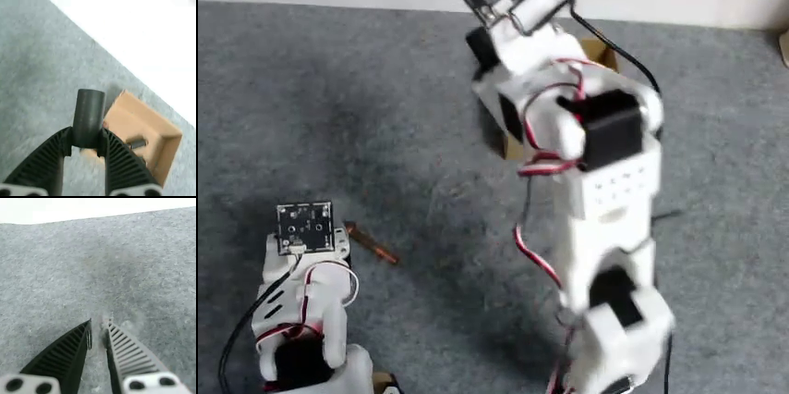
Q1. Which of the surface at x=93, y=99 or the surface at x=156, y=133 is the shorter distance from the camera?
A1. surface at x=93, y=99

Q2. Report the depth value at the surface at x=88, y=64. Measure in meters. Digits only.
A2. 0.452

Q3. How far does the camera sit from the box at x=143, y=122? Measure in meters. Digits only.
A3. 0.429

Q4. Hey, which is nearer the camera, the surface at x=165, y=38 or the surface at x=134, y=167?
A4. surface at x=134, y=167

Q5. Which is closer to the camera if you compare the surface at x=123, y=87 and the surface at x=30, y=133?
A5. surface at x=30, y=133

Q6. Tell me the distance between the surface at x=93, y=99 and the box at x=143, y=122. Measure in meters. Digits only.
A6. 0.329

